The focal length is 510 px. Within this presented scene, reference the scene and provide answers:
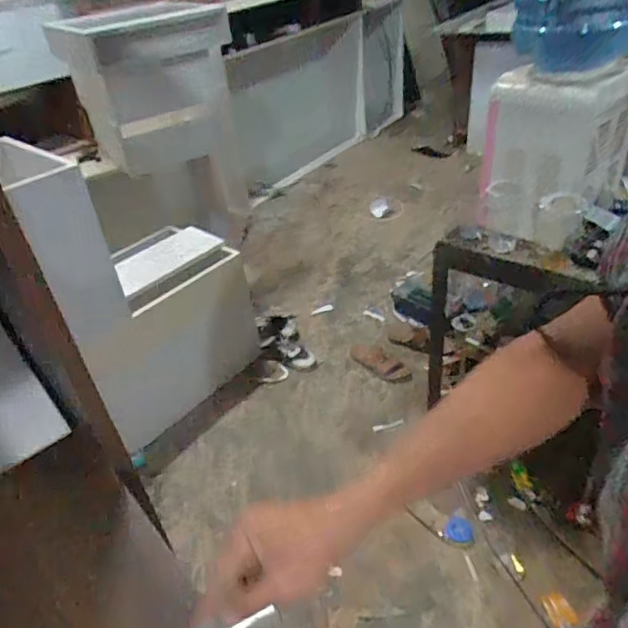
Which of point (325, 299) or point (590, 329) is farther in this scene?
point (325, 299)

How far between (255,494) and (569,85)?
52.07 inches

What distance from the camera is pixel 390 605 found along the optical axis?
4.277 feet

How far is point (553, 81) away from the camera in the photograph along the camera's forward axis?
1.074 m

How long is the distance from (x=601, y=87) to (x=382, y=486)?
1.027 m

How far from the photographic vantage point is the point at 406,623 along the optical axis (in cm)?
126.6

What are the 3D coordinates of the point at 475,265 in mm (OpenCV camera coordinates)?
(405, -121, 1281)

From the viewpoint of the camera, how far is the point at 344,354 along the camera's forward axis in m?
2.036

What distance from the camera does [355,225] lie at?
2893 millimetres

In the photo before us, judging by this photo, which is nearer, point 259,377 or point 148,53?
point 148,53

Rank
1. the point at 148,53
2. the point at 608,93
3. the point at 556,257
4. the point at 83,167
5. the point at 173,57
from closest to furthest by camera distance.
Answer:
the point at 608,93 → the point at 556,257 → the point at 148,53 → the point at 173,57 → the point at 83,167

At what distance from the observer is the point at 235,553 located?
413mm

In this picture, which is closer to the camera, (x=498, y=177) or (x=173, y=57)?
(x=498, y=177)

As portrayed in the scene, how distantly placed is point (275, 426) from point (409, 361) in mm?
582

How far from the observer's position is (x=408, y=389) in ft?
6.070

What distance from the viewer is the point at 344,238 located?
278.2 centimetres

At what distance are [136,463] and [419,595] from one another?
949 millimetres

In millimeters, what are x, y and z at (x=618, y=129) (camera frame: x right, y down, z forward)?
(683, -413, 1145)

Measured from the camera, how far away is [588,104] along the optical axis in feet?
3.511

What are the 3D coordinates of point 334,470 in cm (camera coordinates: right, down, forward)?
(6.3, 49.6, 162.3)

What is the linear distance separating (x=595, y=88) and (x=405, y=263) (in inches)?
61.61

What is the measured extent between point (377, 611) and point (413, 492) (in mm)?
1046

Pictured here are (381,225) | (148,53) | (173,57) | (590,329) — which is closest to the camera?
(590,329)
